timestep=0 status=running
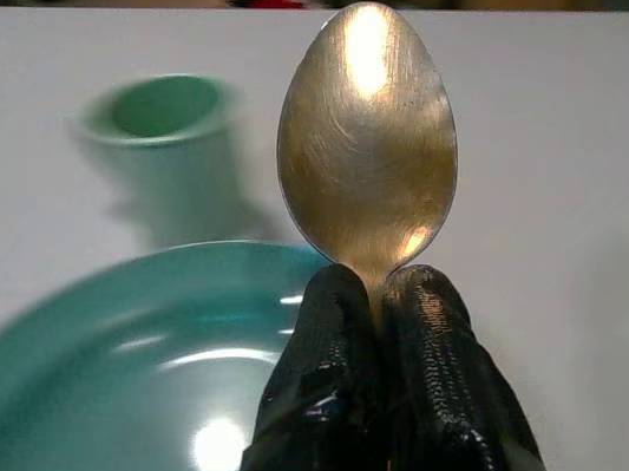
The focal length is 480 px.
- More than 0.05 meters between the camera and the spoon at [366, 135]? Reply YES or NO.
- YES
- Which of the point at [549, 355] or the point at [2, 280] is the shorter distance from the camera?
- the point at [549, 355]
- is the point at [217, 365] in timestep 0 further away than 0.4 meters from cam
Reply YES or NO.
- NO
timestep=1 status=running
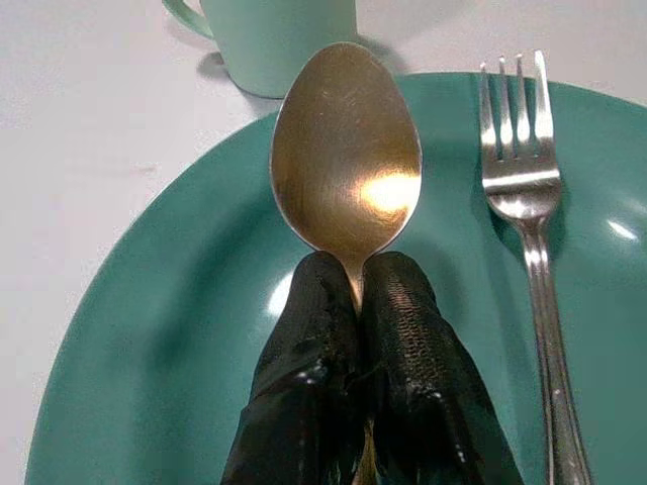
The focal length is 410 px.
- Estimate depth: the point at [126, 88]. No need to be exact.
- 0.23 meters
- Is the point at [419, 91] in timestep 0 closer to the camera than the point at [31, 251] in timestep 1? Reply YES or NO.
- YES
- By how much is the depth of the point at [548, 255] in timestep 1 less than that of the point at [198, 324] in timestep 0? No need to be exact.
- 0.09 meters
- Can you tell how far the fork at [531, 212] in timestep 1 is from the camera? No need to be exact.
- 0.13 meters
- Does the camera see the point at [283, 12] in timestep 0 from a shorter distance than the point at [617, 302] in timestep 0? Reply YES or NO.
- NO
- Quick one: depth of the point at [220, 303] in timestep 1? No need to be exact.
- 0.14 meters
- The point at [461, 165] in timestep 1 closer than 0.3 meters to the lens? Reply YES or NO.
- YES
